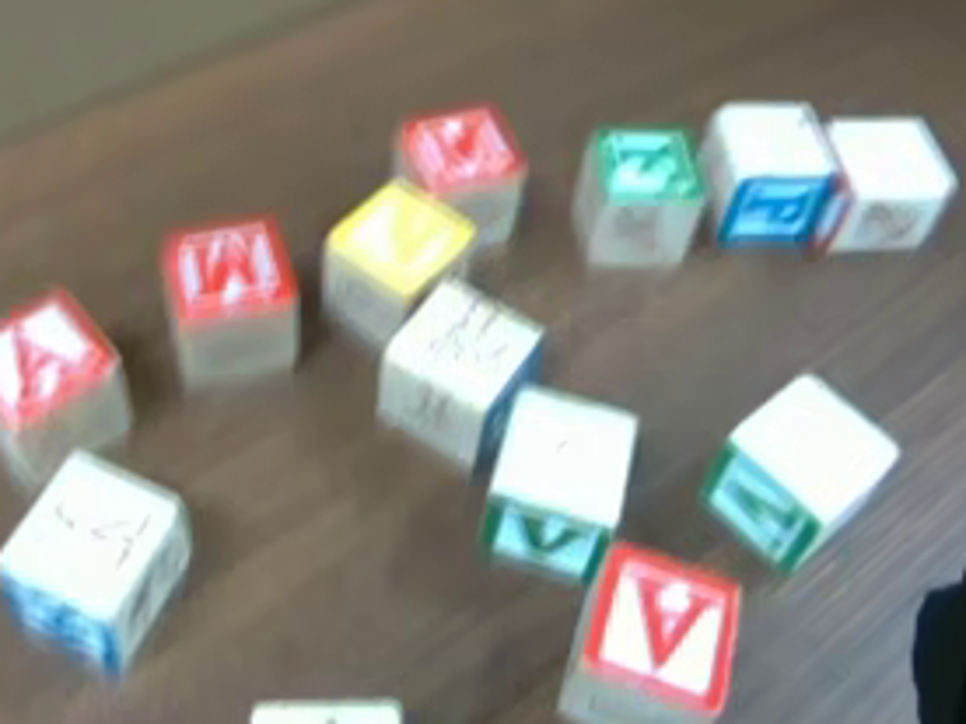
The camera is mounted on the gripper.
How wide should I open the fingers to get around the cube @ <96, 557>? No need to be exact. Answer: 4 centimetres.
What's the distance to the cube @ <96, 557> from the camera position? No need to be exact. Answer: 24 centimetres.
